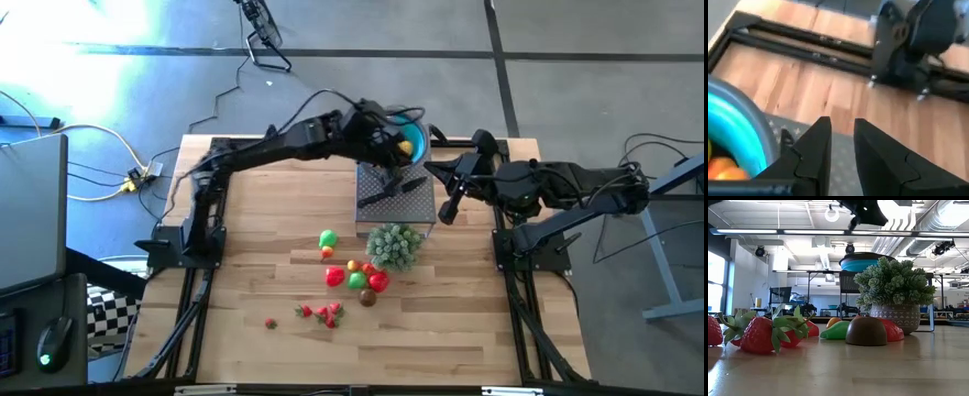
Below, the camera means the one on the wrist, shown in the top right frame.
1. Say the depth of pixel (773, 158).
~0.185 m
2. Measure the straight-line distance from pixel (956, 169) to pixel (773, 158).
~0.378 m
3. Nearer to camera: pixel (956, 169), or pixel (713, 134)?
pixel (713, 134)
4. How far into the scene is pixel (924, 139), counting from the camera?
~0.477 m
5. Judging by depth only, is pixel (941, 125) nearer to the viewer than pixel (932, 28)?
no
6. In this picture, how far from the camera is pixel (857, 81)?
~0.522 m
